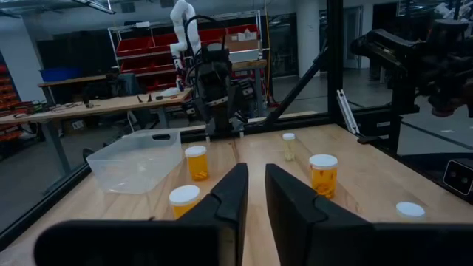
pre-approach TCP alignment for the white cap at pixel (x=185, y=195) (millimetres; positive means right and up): -88, -145
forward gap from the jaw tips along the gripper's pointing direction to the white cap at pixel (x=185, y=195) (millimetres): 200
